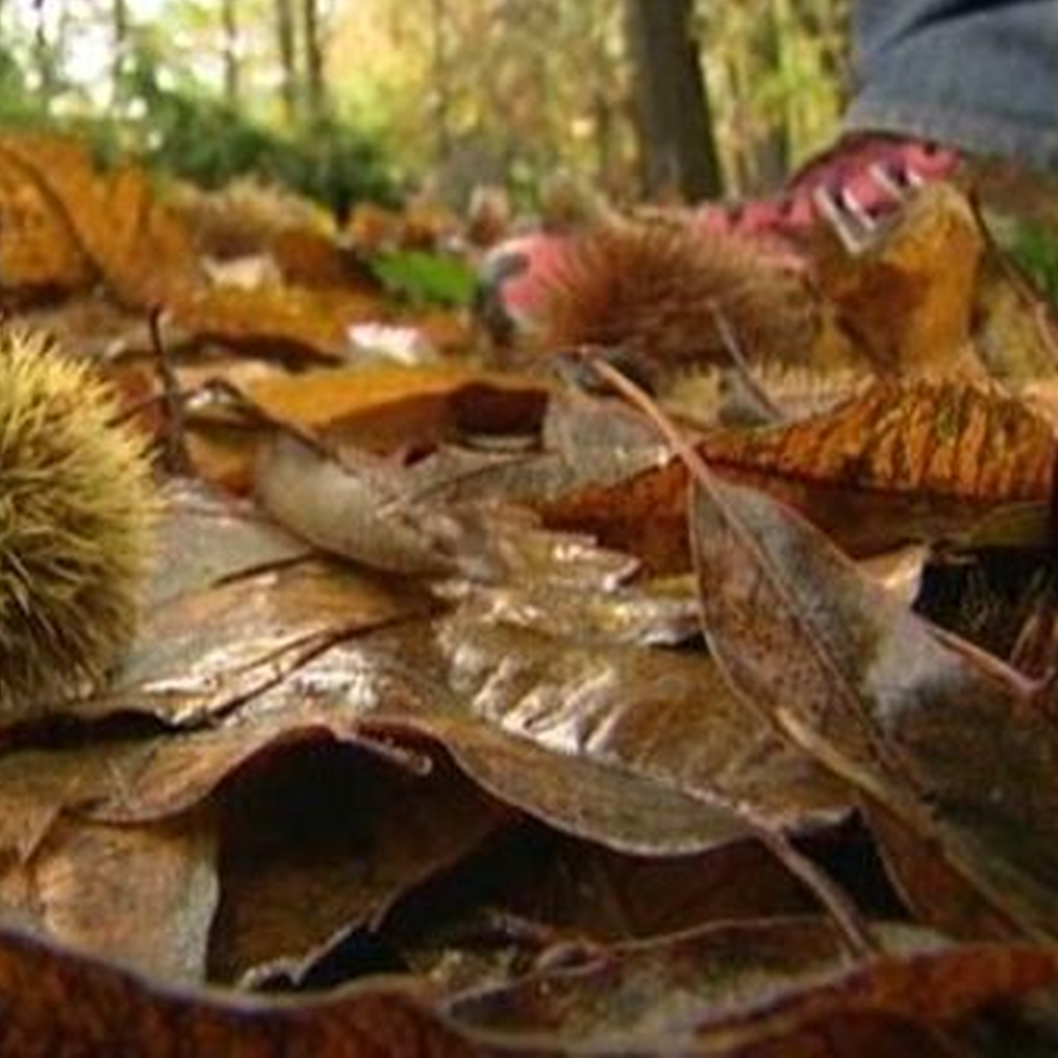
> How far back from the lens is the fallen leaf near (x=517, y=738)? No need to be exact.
14 in.
